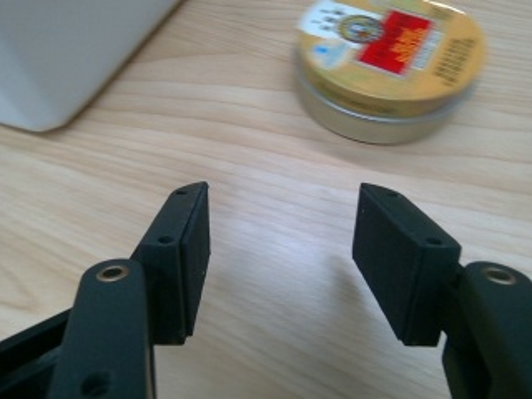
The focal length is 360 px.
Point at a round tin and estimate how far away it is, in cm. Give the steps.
Pixel: (389, 57)
Edge pixels: (298, 72), (477, 72)
Apparent size = 477 − 298 = 179 px
Actual size ≈ 6.3 cm
Distance from the camera = focal length × actual size / apparent size = 360 × 6.3 / 179 = 12.7 cm
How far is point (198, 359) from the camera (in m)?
0.104
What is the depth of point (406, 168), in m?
0.135
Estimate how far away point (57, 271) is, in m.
0.121
